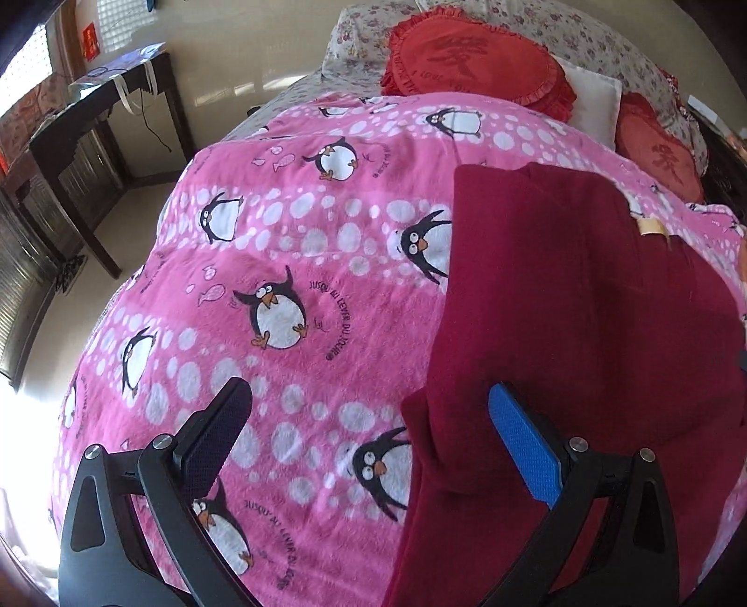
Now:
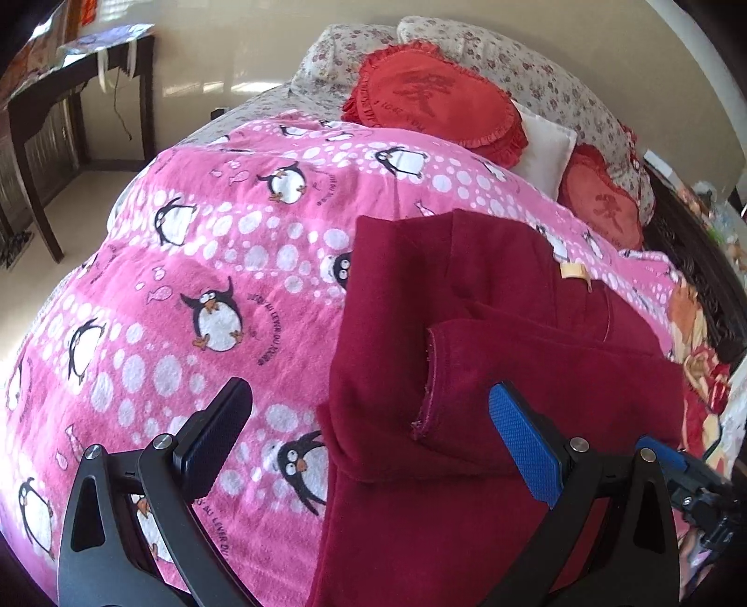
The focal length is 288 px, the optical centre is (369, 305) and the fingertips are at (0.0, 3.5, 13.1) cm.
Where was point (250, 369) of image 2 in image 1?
[318, 365]
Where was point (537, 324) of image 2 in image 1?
[625, 286]
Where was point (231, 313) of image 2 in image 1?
[292, 305]
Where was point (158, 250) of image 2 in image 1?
[208, 249]
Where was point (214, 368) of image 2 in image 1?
[277, 367]
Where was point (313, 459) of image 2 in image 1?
[393, 460]
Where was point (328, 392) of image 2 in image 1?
[409, 383]
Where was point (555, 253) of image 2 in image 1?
[630, 209]
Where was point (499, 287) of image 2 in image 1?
[587, 247]
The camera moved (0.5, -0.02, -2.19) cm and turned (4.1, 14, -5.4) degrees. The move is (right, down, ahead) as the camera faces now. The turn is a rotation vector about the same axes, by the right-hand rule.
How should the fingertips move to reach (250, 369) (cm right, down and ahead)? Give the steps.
Same point in image 1: (318, 365)
Lens distortion: too large to triangulate
Depth ≈ 16.1 cm
Right of the camera ≈ -7.3 cm
Down from the camera ≈ 3.9 cm
Offset = (right, down, depth) − fingertips = (-7.3, 3.9, 16.1) − (0.0, 3.5, 13.1) = (-7.3, 0.4, 3.0) cm
Between the fingers? no
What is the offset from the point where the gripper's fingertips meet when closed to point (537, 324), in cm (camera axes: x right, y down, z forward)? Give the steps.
Same point in image 1: (625, 286)
Lens distortion: too large to triangulate
Depth ≈ 19.3 cm
Right of the camera ≈ 12.8 cm
Down from the camera ≈ 1.5 cm
Offset = (right, down, depth) − fingertips = (12.8, 1.5, 19.3) − (0.0, 3.5, 13.1) = (12.8, -2.0, 6.2) cm
Between the fingers? no
